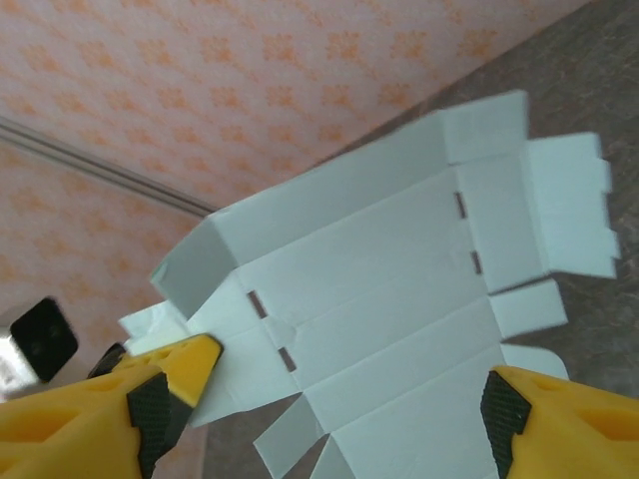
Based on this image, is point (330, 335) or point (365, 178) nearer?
point (365, 178)

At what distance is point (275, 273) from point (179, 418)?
0.10 m

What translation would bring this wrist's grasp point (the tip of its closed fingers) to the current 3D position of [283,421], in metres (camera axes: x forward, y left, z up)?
(0.162, 0.027, -0.087)

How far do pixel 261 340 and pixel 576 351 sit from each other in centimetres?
31.9

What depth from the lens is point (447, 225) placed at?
24.4cm

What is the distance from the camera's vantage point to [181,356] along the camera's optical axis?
23.3 cm

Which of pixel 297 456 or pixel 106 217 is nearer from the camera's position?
pixel 297 456

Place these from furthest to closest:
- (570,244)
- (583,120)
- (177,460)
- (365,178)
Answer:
(177,460) > (583,120) > (570,244) > (365,178)

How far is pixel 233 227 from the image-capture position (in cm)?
21.5

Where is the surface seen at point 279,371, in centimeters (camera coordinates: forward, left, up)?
(25.8, 2.9, -9.0)

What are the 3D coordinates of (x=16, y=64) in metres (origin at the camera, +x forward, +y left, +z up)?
(0.616, 0.488, 0.273)

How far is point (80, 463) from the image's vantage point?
2.43 inches

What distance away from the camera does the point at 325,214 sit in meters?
0.23

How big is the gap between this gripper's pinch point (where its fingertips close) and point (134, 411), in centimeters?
4.1

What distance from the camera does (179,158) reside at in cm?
82.2

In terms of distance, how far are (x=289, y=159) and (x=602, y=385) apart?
0.63 metres

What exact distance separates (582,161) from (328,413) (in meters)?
0.22

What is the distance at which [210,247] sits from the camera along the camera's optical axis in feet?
0.70

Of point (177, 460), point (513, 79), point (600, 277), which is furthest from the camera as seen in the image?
point (177, 460)

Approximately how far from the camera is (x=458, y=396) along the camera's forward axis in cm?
27.5

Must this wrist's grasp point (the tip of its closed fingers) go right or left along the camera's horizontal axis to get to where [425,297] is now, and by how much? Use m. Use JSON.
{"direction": "right", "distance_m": 0.066}

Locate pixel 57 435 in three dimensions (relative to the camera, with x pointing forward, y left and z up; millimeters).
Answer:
(61, 42, -31)

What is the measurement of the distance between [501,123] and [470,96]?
1.297 feet

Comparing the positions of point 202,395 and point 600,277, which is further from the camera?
point 600,277

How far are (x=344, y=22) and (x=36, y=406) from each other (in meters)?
0.57

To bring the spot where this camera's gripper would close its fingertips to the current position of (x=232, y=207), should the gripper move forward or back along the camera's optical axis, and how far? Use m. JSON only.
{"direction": "forward", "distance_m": 0.117}

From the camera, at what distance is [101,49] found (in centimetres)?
58.3
